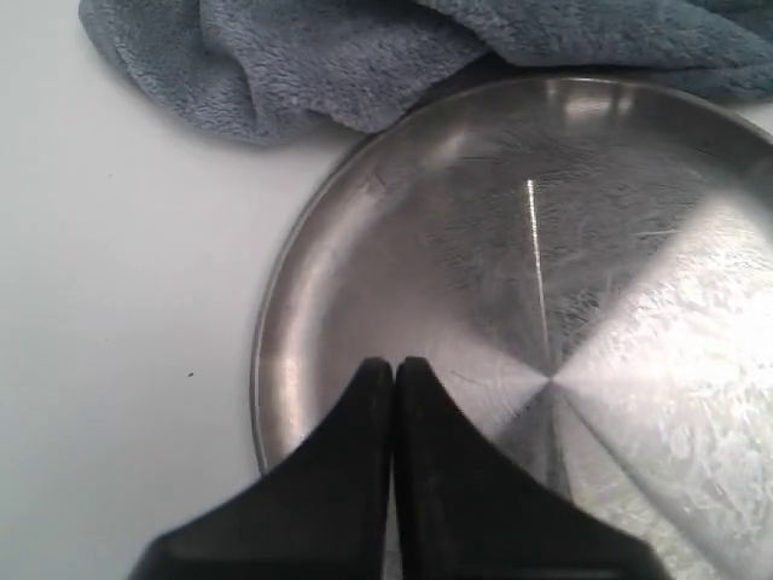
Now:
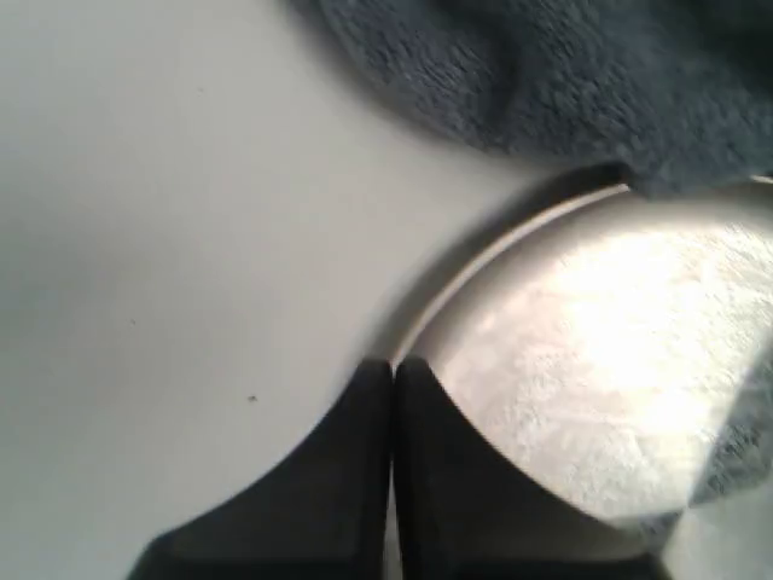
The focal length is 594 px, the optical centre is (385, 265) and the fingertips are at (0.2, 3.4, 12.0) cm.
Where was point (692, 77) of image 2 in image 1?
[337, 36]
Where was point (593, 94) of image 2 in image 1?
[266, 73]
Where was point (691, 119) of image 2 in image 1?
[334, 61]
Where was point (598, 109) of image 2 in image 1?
[272, 80]
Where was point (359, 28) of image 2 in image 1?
[163, 96]
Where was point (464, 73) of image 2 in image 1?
[226, 95]
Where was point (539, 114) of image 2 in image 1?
[256, 100]
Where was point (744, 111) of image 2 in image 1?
[381, 42]
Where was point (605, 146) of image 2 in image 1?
[288, 102]
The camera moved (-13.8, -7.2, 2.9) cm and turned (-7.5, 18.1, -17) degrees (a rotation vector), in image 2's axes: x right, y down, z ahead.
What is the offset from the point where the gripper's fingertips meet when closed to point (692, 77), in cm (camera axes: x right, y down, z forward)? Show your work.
In image 1: (337, 36)
Lens distortion: small
With the camera's turn undone = (337, 36) rotated by (7.5, -18.1, 17) degrees = (223, -110)
Shift in x = 223 - 692 = -469 px
Pixels from centre = 223 - 385 = -162 px
Depth = (focal length * move right - pixels from centre * move ahead) / shift = (594 * (-13.8) - (-162) * 2.9) / (-469) = (-8197.2 - (-469.8)) / (-469) = -7727.4 / (-469) = 16.5 cm
Right of the camera: about 8.4 cm
Down from the camera: about -5.1 cm
From the fingertips = (right, down, depth) - fingertips = (8.4, -5.1, 16.5) - (0.2, 3.4, 12.0) = (8.2, -8.5, 4.5) cm
Between the fingers? no
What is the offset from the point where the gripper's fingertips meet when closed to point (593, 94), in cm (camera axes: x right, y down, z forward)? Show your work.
In image 1: (266, 73)
Lens distortion: small
With the camera's turn undone = (266, 73) rotated by (7.5, -18.1, 17) degrees = (128, -106)
Shift in x = 128 - 593 = -465 px
Pixels from centre = 128 - 385 = -257 px
Depth = (focal length * move right - pixels from centre * move ahead) / shift = (594 * (-13.8) - (-257) * 2.9) / (-465) = (-8197.2 - (-745.3)) / (-465) = -7451.9 / (-465) = 16.0 cm
Right of the camera = (x - centre x) * depth / focal length = (593 - 385) * 16.0 / 594 = 5.6 cm
Down from the camera = (y - centre y) * depth / focal length = (94 - 265) * 16.0 / 594 = -4.6 cm
From the fingertips = (right, down, depth) - fingertips = (5.6, -4.6, 16.0) - (0.2, 3.4, 12.0) = (5.4, -8.0, 4.0) cm
Between the fingers? no
